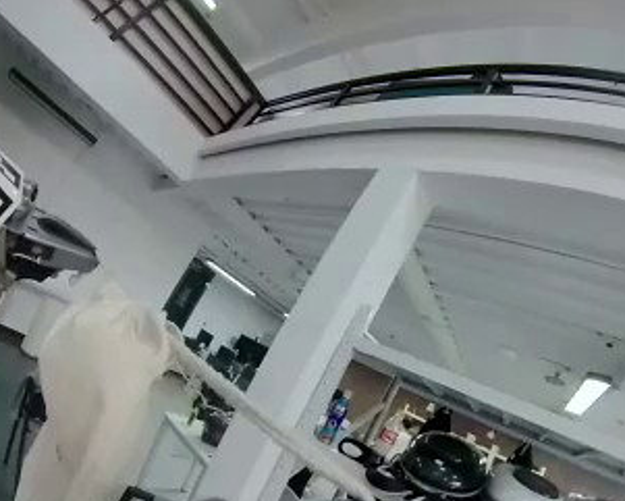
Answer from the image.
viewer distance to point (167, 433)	7.8 feet.
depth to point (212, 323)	19.0 feet.
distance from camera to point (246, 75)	11.4 feet.
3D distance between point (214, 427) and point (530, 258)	8.6 feet.
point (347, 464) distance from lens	2.9 feet.
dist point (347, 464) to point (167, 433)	7.3 feet.
